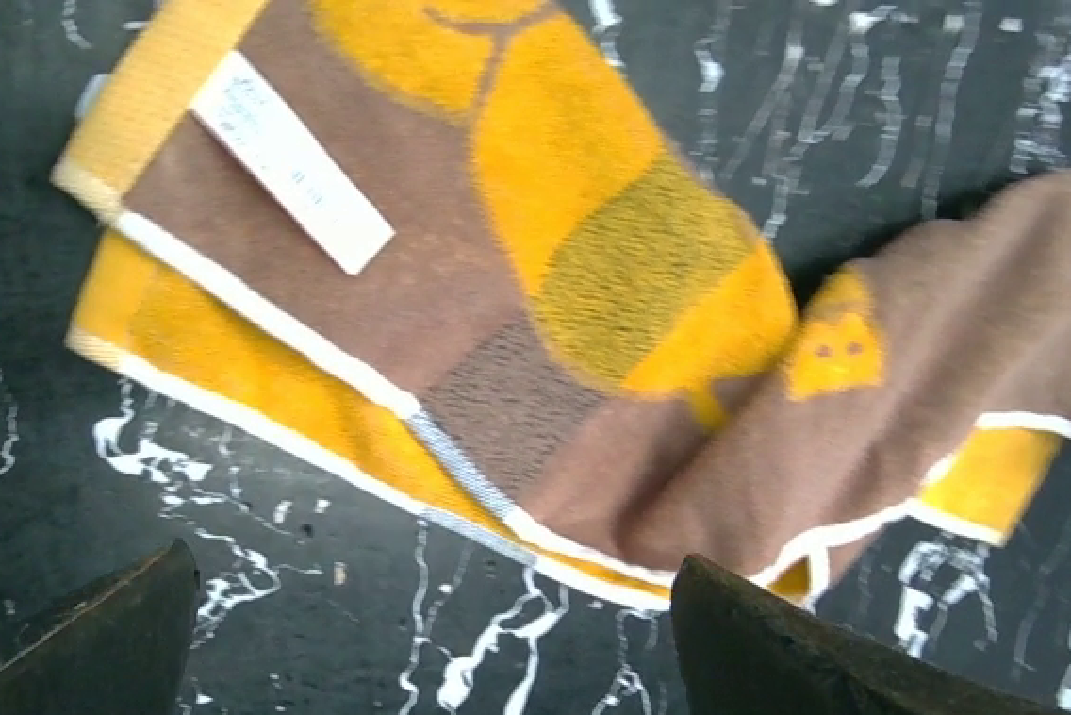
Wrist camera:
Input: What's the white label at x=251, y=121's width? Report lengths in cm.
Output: Best guess: 1.6 cm.
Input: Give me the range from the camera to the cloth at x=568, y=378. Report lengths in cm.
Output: Its depth is about 24.9 cm.
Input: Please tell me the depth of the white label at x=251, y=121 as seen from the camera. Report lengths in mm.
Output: Somewhere near 182 mm.
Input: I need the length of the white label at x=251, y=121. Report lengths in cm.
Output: Roughly 5.4 cm.
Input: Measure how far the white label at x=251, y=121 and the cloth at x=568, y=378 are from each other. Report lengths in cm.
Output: Around 11.7 cm.
